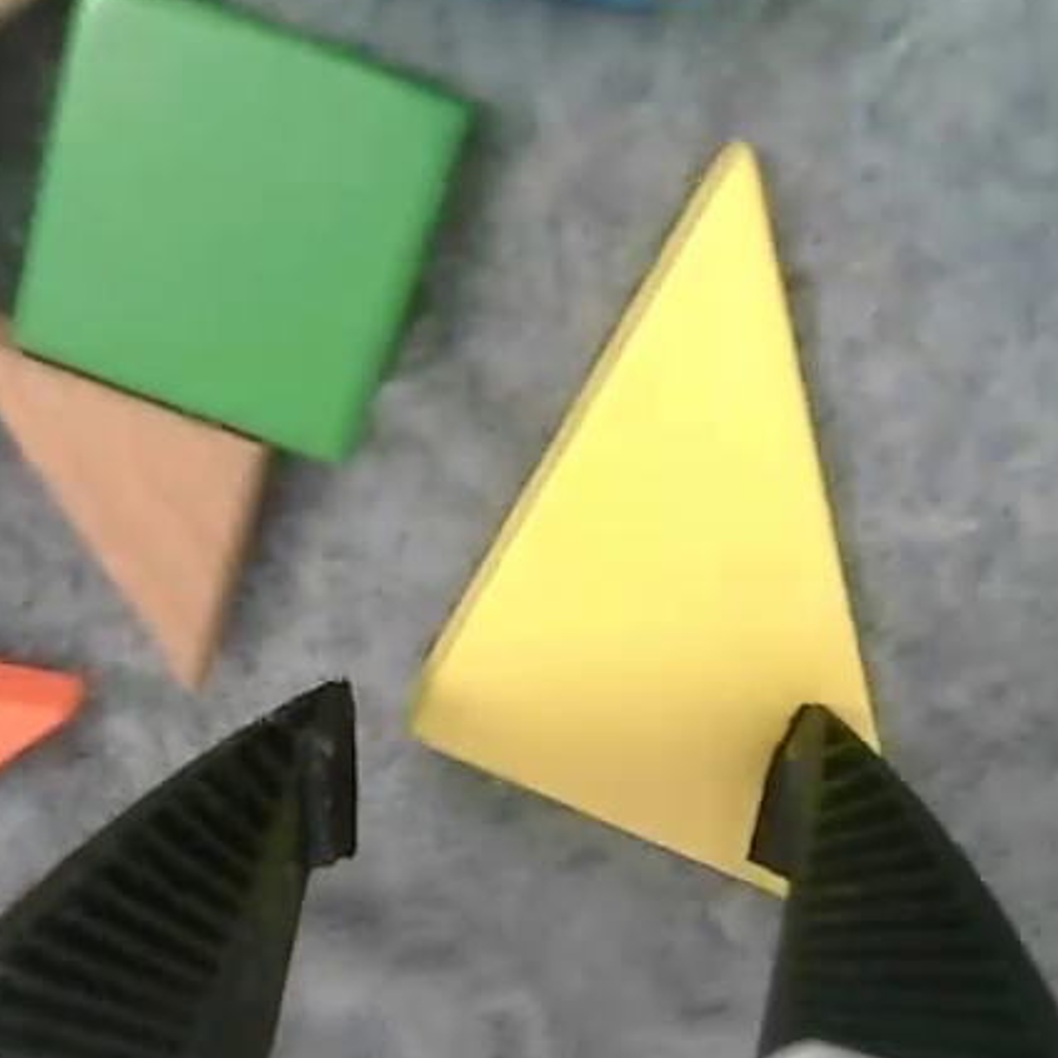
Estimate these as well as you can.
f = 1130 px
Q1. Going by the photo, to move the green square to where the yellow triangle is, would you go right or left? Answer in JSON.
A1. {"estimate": "right"}

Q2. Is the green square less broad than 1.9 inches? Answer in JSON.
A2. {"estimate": true}

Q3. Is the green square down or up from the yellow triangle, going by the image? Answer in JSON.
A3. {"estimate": "up"}

